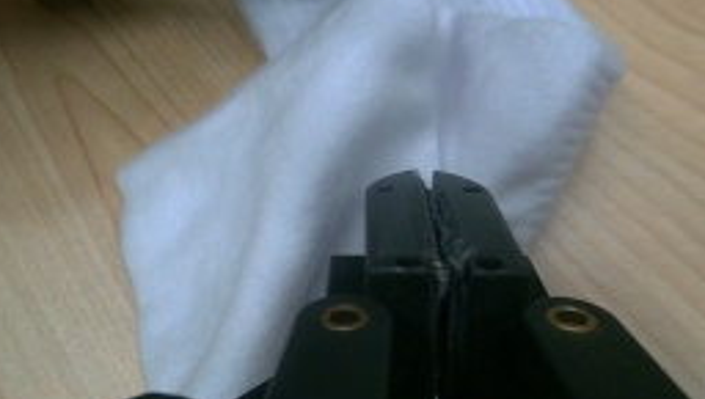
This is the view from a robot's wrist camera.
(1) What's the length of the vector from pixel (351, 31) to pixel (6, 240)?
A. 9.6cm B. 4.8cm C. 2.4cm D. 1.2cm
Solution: A.
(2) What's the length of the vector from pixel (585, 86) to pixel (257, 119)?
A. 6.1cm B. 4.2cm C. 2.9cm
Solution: A.
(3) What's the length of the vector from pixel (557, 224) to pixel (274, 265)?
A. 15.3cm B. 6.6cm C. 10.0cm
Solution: B.
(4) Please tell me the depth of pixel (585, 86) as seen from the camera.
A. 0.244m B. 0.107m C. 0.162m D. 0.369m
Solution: B.
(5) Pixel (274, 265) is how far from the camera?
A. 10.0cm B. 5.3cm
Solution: A.
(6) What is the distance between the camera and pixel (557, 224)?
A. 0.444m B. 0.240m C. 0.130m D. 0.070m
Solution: C.
